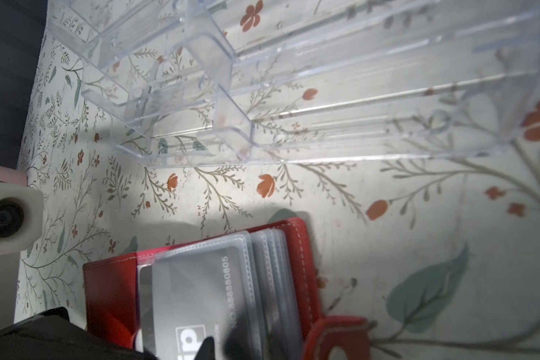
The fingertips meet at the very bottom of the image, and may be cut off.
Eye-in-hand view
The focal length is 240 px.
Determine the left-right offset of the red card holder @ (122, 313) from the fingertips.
That's 2.7 in to the left.
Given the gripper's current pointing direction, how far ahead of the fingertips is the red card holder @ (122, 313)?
1.4 in from the fingertips.
